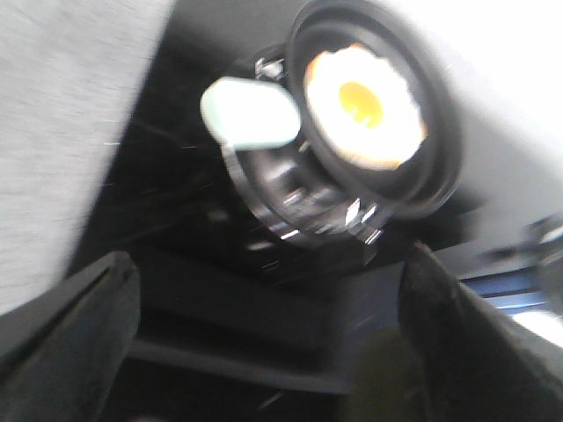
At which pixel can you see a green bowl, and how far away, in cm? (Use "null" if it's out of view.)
null
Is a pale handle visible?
Yes.
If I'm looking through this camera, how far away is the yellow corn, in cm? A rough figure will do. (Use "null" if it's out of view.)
null
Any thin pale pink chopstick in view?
No.
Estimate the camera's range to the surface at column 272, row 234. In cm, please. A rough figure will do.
32
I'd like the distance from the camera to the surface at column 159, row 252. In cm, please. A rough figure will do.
26
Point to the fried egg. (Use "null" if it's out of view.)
column 362, row 105
